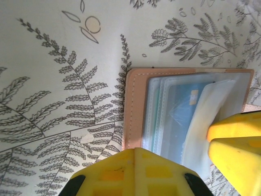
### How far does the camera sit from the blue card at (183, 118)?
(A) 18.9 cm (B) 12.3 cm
B

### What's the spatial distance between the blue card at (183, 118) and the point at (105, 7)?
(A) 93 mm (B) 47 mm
A

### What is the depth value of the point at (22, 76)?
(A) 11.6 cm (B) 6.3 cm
B

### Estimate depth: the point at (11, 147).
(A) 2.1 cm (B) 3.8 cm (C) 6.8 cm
C

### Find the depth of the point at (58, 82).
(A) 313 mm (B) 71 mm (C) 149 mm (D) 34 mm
B

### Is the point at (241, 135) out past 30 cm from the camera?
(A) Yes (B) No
B

